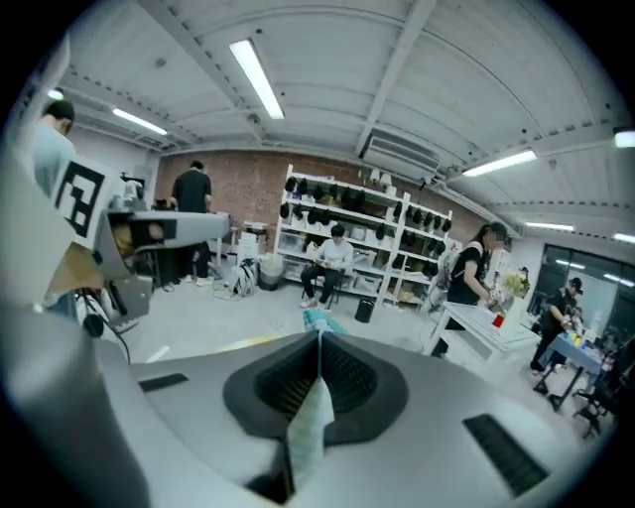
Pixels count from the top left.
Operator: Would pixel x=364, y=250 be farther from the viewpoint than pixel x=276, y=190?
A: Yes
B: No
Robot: B: No
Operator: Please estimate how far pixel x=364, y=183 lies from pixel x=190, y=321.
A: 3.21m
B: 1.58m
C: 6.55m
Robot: A: 3.21m
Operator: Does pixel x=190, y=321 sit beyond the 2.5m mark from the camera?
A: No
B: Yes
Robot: A: No
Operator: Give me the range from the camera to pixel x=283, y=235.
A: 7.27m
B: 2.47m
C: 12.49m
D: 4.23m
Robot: B: 2.47m
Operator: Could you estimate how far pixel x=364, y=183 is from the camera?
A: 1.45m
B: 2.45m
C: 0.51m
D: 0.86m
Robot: B: 2.45m
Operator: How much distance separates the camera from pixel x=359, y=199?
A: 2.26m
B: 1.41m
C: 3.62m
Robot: A: 2.26m
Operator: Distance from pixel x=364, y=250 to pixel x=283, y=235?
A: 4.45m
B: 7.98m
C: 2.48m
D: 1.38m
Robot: D: 1.38m
